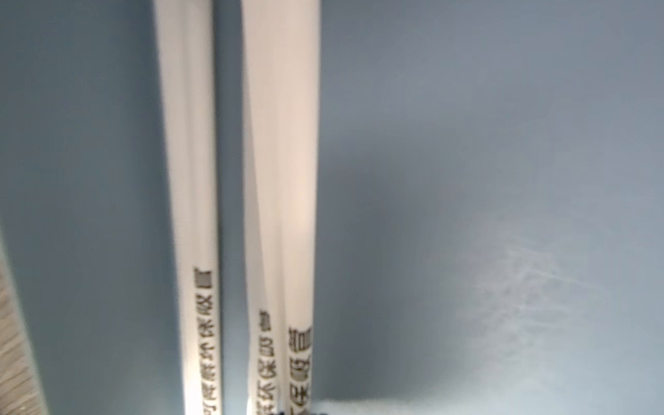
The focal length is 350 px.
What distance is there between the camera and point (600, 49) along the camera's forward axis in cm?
6.6

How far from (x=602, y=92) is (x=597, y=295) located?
1.59 inches

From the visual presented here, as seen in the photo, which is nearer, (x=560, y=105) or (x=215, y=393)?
(x=560, y=105)

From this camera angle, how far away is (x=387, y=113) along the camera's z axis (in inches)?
2.91

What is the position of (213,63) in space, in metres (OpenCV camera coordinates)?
(-0.026, -0.028, 0.074)

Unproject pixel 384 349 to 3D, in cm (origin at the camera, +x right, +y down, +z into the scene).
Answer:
(1.3, 3.5, 9.1)

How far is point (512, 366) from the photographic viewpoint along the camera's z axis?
0.088 metres

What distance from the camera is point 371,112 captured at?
74 millimetres

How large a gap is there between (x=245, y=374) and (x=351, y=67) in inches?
3.26

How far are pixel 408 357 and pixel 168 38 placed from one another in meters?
0.090

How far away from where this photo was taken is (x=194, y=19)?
0.071 m

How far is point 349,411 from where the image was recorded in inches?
3.88

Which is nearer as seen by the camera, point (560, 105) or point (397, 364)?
point (560, 105)

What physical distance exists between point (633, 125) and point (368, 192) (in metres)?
0.050

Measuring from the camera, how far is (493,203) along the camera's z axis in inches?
3.02

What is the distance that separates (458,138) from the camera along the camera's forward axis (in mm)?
74

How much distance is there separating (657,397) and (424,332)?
55mm

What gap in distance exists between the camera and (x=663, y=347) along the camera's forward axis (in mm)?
81

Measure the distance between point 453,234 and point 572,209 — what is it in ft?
0.076

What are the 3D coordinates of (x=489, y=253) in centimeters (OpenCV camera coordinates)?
(3.5, 1.0, 8.0)

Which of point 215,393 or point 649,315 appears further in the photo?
point 215,393
